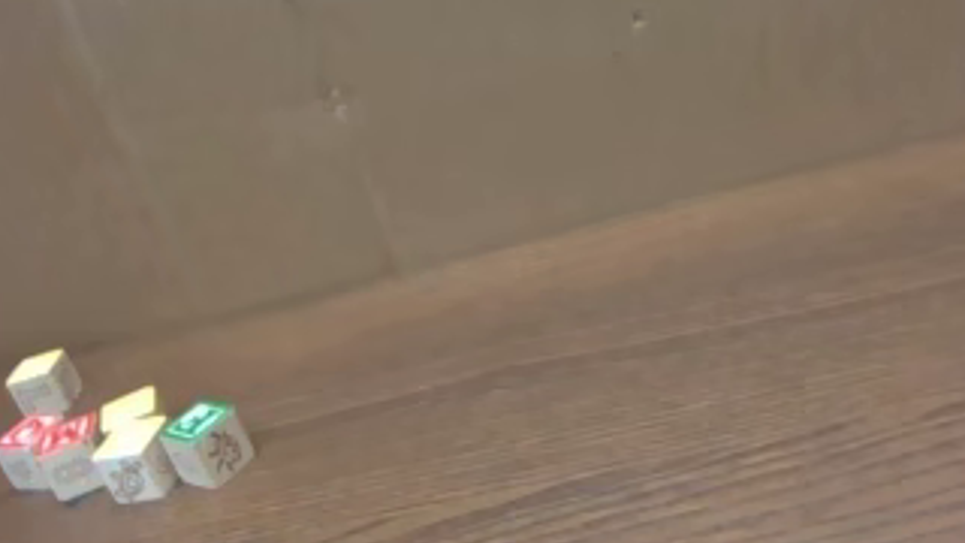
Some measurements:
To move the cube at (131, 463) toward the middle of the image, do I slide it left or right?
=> right
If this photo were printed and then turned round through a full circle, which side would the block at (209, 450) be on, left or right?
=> left
